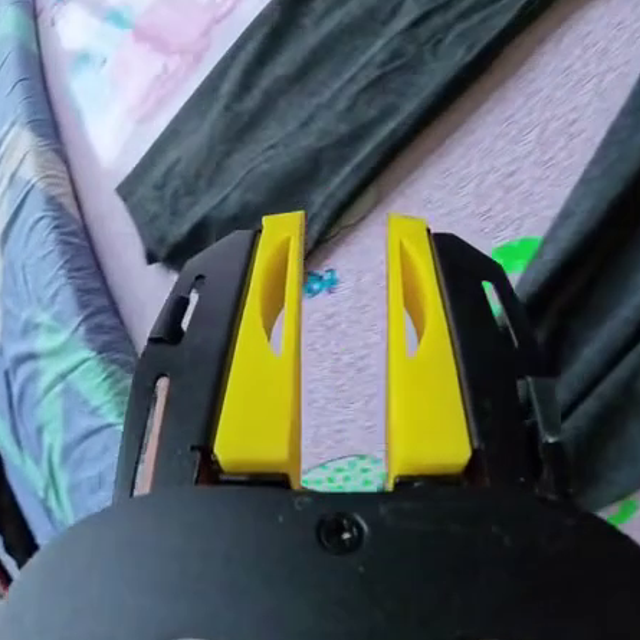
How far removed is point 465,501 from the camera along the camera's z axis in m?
0.056

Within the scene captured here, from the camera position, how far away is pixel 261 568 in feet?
0.169

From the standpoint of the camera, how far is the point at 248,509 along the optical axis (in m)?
0.057

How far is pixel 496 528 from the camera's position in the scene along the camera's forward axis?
0.172 feet

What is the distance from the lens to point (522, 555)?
0.050 metres

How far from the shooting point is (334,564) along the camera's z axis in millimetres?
52

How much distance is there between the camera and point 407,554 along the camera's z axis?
0.170 ft
